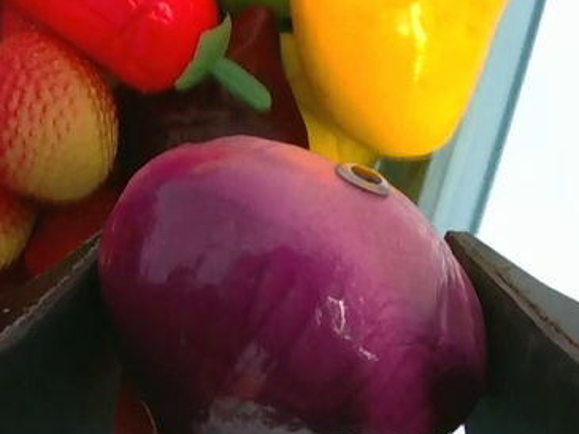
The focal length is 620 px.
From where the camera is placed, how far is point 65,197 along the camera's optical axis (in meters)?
0.140

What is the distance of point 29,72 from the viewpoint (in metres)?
0.126

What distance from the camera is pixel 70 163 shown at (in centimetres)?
13.3

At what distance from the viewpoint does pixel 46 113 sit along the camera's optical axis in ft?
0.417

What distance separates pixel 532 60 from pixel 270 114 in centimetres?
23.0

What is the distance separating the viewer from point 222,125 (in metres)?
0.145

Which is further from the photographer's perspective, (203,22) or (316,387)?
(203,22)

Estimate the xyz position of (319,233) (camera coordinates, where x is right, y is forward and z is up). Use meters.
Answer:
(0.005, 0.096, -0.002)

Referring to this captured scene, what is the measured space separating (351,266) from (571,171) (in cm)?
25.9

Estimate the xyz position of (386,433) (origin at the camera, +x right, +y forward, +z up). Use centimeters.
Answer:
(1.6, 9.8, -3.4)

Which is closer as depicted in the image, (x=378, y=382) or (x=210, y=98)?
(x=378, y=382)

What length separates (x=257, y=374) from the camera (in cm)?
9.5

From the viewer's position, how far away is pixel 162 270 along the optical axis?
99 millimetres

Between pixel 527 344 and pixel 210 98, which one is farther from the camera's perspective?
pixel 210 98

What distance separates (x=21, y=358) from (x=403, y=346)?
5.8cm

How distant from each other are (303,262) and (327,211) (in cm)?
1.0

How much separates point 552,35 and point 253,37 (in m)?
0.246

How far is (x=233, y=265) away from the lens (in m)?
0.095

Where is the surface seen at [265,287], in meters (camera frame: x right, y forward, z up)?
(-0.004, 0.094, -0.010)

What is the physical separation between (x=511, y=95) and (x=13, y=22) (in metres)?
0.245

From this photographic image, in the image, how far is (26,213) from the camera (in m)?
0.144
